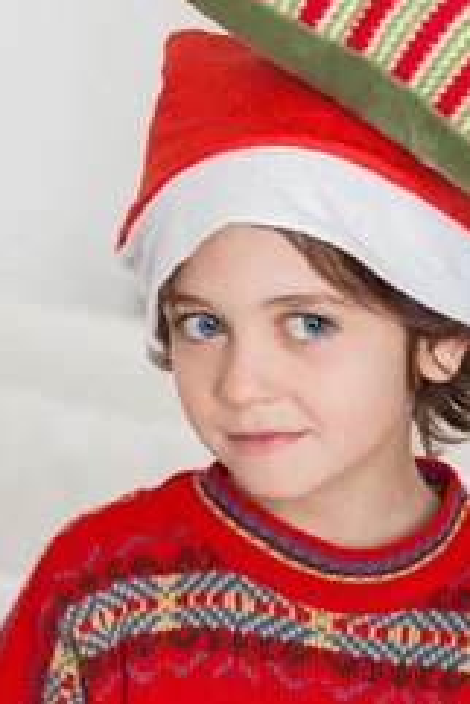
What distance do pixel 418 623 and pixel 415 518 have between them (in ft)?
0.24

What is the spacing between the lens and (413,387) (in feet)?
3.85

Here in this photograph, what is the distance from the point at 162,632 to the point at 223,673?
4 centimetres

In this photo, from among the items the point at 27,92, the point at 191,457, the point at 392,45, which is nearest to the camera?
the point at 392,45

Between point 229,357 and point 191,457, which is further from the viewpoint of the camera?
point 191,457

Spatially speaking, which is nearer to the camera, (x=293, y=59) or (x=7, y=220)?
(x=293, y=59)

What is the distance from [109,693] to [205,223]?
0.26m

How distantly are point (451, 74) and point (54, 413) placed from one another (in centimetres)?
107

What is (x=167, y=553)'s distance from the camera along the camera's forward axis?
3.76ft

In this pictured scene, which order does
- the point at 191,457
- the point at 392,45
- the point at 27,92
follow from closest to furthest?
the point at 392,45 < the point at 191,457 < the point at 27,92

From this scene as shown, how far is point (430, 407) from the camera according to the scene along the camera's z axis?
125cm

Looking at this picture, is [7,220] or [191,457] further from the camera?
[7,220]

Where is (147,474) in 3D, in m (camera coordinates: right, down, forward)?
(-0.08, 0.11, 1.90)

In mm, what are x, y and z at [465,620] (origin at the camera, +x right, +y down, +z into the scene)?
(125, 145, 1143)

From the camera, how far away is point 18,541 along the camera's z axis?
1.95 metres

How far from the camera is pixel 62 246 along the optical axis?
3121mm

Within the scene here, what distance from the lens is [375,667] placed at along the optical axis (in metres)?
1.13

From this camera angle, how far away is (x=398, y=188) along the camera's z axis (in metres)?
1.05

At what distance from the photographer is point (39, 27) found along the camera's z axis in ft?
9.89

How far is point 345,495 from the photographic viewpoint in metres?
1.16

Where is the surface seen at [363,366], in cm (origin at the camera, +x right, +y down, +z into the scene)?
(7, 1, 110)

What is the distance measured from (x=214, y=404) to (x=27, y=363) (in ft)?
3.61

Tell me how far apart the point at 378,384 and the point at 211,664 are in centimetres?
17
